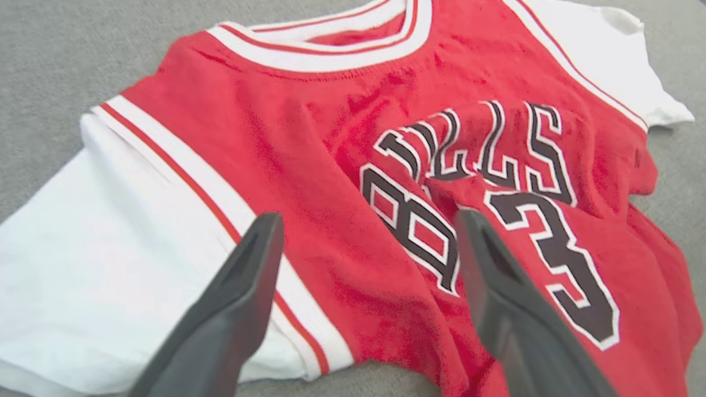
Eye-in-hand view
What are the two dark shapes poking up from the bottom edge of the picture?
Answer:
They are the fingers of a gripper.
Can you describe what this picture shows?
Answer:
A rumpled red and white Bulls jersey-style shirt lies on a gray surface, with two dark gripper fingers reaching over it.
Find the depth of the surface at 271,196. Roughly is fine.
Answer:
around 194 mm
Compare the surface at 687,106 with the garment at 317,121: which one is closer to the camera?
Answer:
the garment at 317,121
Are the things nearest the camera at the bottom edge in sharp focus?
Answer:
No, they are blurry.
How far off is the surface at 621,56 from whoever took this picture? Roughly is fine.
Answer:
around 316 mm
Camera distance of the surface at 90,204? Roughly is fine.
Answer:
around 182 mm
